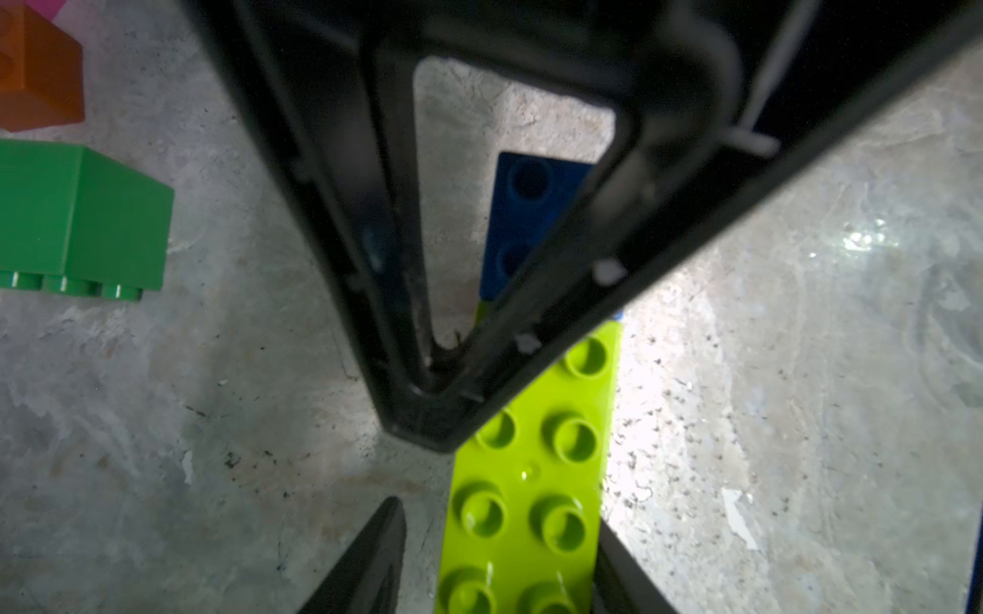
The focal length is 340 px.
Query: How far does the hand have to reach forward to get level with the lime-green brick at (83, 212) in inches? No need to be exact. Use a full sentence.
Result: The along-axis distance from the fingertips to the lime-green brick at (83, 212) works out to 2 in.
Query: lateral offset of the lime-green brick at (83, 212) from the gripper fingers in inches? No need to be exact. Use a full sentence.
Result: The TCP must translate sideways to align with the lime-green brick at (83, 212), by 5 in to the left.
